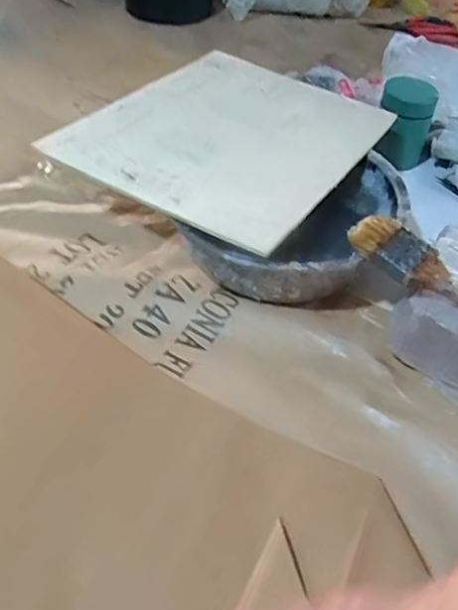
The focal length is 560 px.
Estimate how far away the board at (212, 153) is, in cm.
54.5
